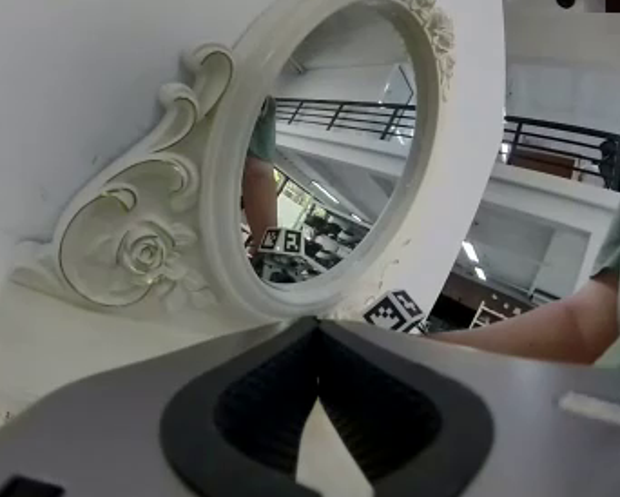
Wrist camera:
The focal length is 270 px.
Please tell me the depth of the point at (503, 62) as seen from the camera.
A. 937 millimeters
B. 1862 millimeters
A
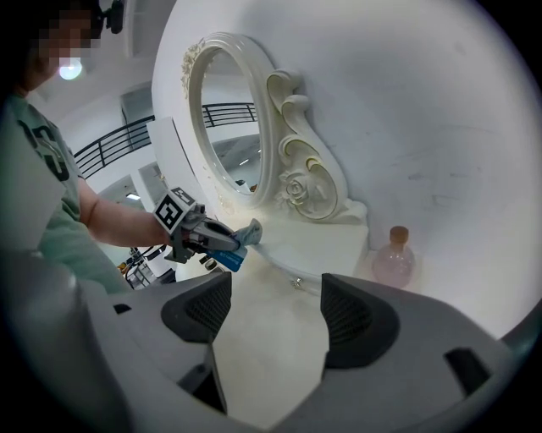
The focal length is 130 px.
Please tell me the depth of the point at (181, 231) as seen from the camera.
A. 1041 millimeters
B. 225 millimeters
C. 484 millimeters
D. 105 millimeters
B
